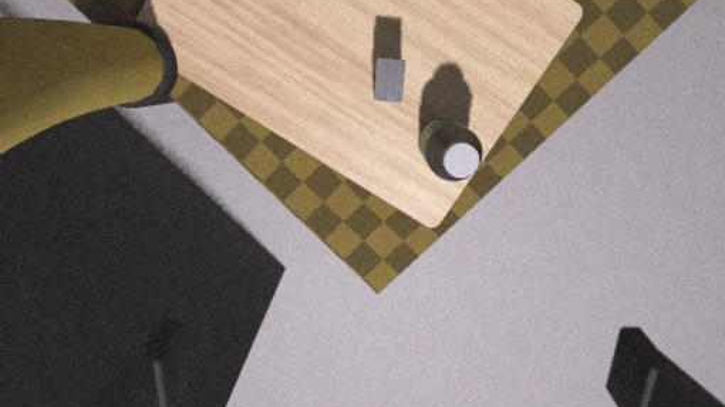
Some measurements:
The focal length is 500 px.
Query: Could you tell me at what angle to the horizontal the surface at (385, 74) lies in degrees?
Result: about 0 degrees
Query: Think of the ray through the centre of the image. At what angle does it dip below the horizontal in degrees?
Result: about 75 degrees
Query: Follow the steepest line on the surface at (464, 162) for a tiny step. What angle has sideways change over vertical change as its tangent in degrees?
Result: about 90 degrees
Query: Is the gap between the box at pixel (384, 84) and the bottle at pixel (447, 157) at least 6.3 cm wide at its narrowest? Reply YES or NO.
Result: NO
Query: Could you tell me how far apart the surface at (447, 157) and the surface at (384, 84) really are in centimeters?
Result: about 9.3 cm
